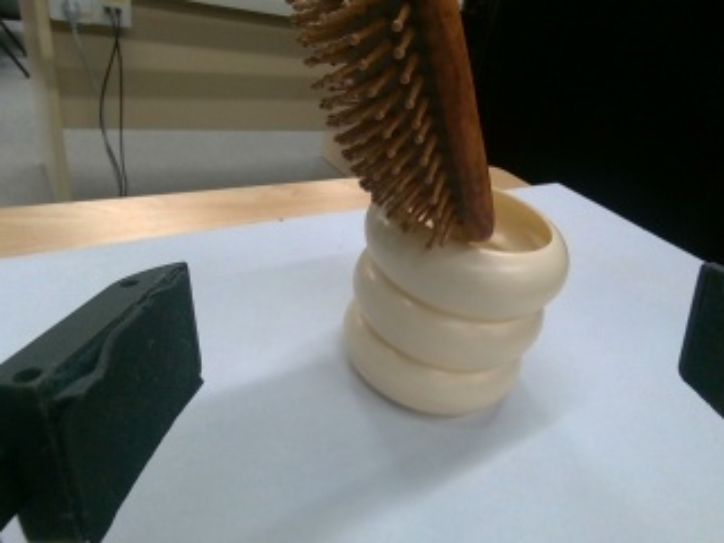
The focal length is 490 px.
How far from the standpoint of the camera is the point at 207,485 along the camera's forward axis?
0.205 m

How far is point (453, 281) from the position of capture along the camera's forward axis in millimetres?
211

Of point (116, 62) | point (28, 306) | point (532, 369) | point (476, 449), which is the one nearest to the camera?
point (476, 449)

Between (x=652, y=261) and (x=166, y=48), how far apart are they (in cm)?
132.4

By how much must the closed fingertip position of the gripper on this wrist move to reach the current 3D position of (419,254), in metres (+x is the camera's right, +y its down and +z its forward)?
(0.010, -0.009, 0.103)

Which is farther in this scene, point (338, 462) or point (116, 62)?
point (116, 62)

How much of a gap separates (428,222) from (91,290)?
0.203 metres

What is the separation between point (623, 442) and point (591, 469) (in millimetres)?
35

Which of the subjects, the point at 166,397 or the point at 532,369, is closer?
the point at 166,397

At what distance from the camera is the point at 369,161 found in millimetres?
178

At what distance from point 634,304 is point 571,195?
22.5cm

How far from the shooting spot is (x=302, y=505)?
204mm

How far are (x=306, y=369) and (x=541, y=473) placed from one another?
13.2cm

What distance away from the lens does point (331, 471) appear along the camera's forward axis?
22.0 cm

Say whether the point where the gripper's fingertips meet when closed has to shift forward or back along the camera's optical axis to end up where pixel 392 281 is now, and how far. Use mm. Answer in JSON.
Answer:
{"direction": "forward", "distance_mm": 119}

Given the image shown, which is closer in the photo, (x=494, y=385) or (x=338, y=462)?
(x=338, y=462)

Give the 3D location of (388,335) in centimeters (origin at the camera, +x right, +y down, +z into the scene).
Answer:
(1.3, 3.2, 24.1)

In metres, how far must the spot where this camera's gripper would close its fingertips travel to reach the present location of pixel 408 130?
0.069

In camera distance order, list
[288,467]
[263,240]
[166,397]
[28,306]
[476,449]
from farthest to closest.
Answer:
1. [263,240]
2. [28,306]
3. [476,449]
4. [288,467]
5. [166,397]

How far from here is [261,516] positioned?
0.648ft

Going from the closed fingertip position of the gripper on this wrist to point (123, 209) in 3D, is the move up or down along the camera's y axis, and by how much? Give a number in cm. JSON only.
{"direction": "up", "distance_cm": 5.2}

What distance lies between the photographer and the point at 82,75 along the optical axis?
1.278 metres

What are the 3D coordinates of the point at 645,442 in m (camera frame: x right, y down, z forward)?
(0.162, 0.097, 0.270)

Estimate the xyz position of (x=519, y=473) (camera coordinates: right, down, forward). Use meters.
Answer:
(0.077, 0.100, 0.237)

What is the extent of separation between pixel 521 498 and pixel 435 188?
0.500ft

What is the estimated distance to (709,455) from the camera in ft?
0.885

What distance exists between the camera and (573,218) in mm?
530
